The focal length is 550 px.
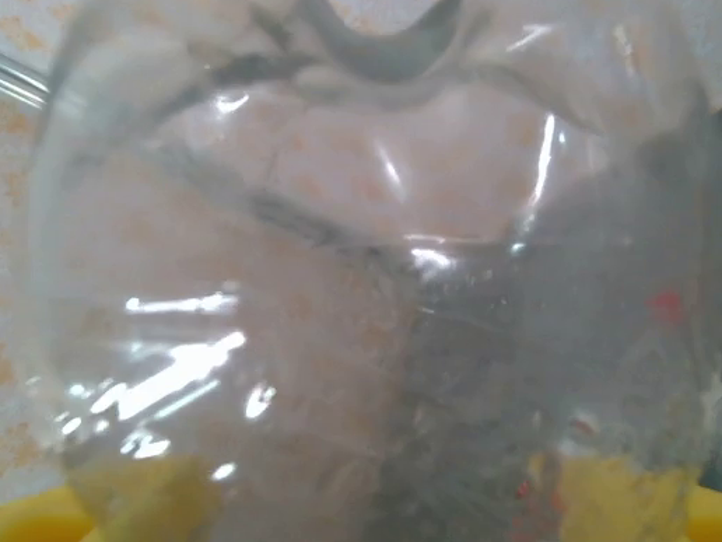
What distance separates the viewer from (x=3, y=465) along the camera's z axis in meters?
0.588

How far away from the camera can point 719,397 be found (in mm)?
307

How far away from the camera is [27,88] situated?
478mm

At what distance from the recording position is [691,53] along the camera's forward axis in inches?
16.08

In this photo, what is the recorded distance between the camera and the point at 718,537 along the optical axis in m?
0.069

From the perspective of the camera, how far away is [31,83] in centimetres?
47.6

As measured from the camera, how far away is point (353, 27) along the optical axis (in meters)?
0.501

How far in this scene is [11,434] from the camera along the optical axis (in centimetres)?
59.8

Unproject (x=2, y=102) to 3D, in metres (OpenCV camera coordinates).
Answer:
(-0.311, -0.146, 0.484)

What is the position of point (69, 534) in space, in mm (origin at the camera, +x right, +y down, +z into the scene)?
(-38, 34, 72)

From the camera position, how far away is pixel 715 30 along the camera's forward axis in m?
0.401
